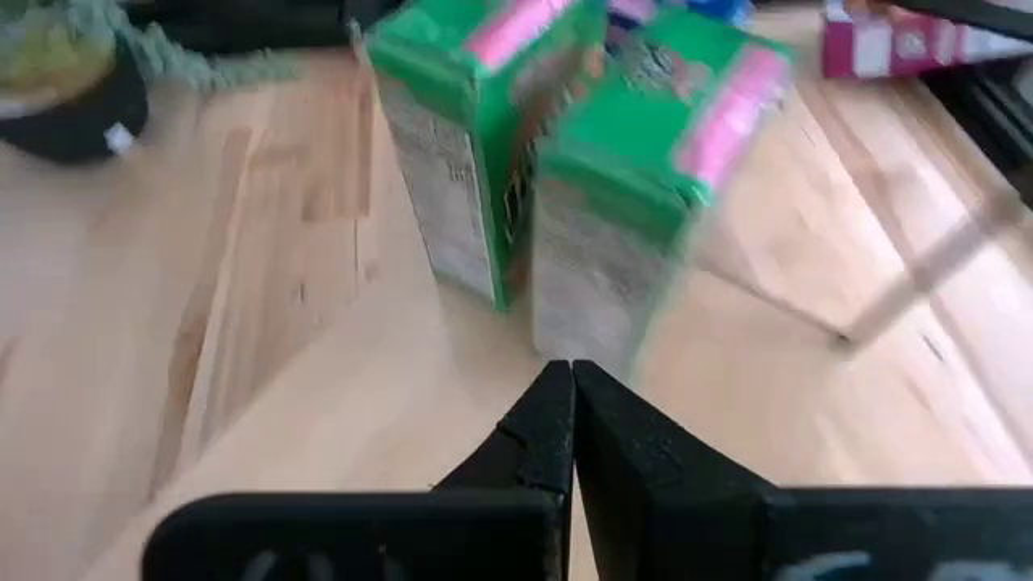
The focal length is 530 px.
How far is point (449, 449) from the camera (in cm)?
20.8
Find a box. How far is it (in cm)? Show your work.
Pixel: (643, 146)
Opposite edges: (547, 136), (697, 218)
Size in the image = sqrt((697 - 547)^2 + (218 - 136)^2) = 171 px
True size ≈ 4.0 cm
Distance from the camera = focal length * true size / size in the image = 530 * 4.0 / 171 = 12.4 cm
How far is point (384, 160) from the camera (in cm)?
35.7
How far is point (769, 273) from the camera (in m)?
0.30
